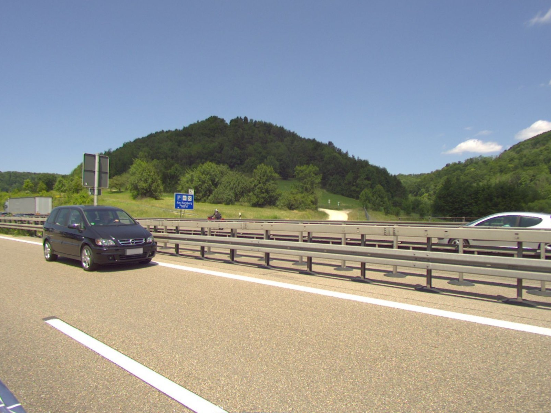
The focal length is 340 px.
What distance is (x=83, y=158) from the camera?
1633cm

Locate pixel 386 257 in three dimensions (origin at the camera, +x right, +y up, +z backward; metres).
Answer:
(2.10, -0.95, -6.66)

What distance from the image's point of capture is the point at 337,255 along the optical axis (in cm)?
726

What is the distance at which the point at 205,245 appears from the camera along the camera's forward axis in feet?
32.4

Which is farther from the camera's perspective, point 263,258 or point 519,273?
point 263,258

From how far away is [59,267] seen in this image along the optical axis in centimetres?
892

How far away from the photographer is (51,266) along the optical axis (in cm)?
912

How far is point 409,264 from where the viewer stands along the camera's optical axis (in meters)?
6.34

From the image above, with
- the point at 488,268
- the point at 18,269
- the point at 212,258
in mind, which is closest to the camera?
the point at 488,268

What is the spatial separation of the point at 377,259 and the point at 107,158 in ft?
50.3

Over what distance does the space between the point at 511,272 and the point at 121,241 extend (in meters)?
8.32

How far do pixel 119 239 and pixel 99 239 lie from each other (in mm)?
489

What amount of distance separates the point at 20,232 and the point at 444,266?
25.1m

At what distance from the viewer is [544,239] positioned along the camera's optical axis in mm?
5387

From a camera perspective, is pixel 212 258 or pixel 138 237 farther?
pixel 212 258

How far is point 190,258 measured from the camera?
1119cm

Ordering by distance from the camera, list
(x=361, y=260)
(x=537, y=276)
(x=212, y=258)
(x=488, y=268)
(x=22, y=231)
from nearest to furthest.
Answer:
1. (x=537, y=276)
2. (x=488, y=268)
3. (x=361, y=260)
4. (x=212, y=258)
5. (x=22, y=231)

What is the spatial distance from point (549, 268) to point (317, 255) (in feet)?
12.7

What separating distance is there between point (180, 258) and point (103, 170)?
8.99 m

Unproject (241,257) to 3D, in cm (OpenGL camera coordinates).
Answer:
(-116, -168, -1169)

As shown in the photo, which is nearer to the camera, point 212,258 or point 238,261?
point 238,261

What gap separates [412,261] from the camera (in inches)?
252

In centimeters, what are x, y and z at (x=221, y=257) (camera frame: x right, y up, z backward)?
(-183, -167, -1159)
